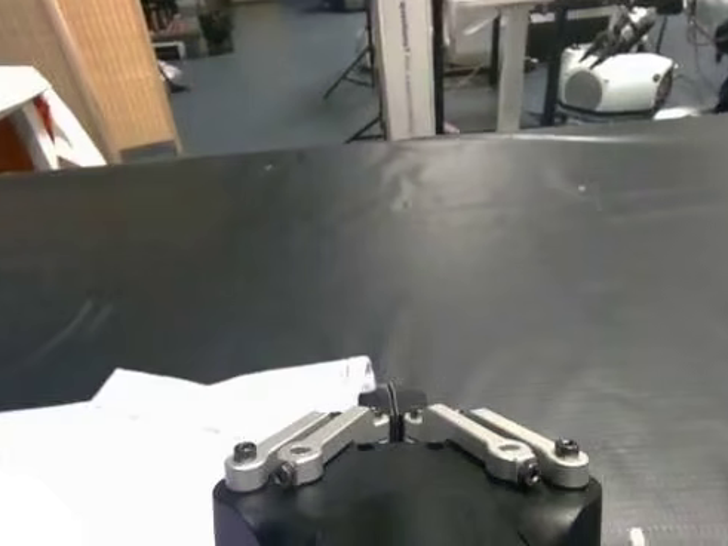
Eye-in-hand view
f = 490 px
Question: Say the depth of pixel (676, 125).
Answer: 47.4 cm

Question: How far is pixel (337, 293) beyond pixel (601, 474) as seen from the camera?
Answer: 11.7 cm

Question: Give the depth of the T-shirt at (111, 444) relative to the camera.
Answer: 24.2 cm

